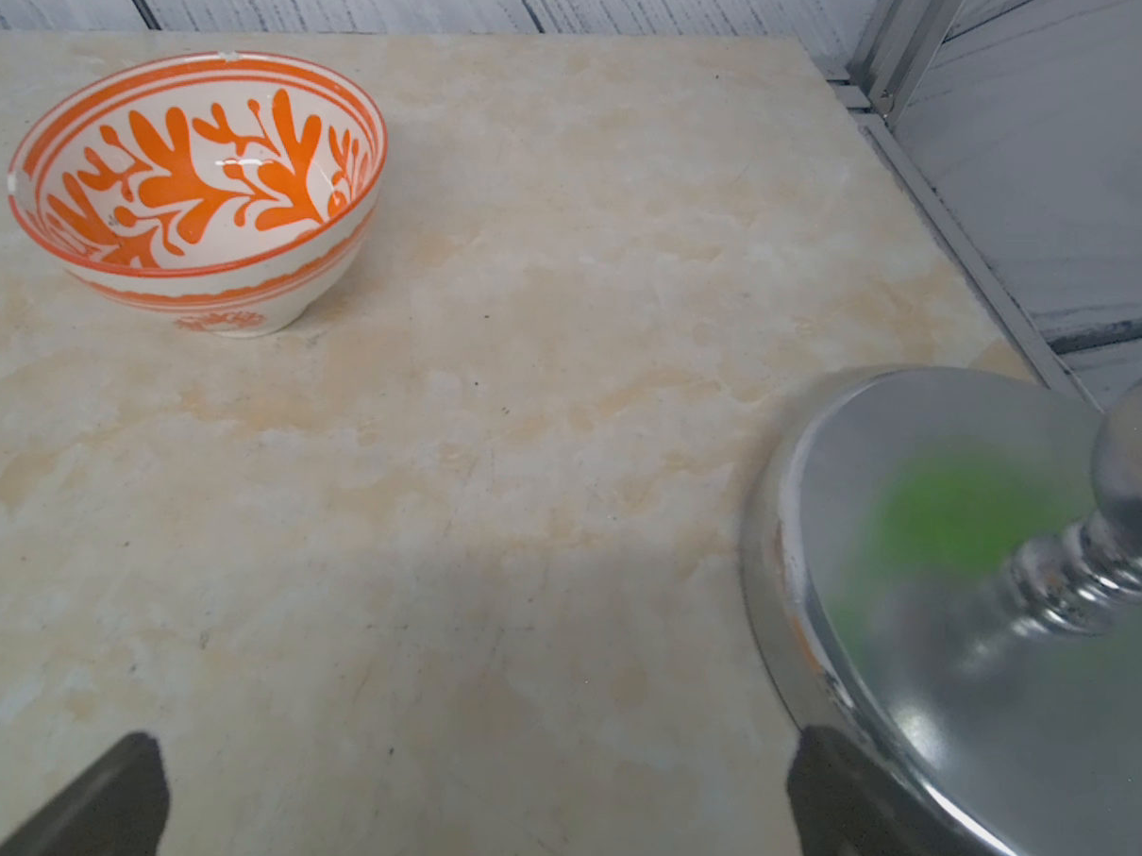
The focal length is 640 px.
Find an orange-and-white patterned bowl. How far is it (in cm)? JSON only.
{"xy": [193, 181], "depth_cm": 23.7}
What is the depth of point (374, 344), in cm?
23.3
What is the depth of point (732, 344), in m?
0.24
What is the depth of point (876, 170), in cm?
31.7
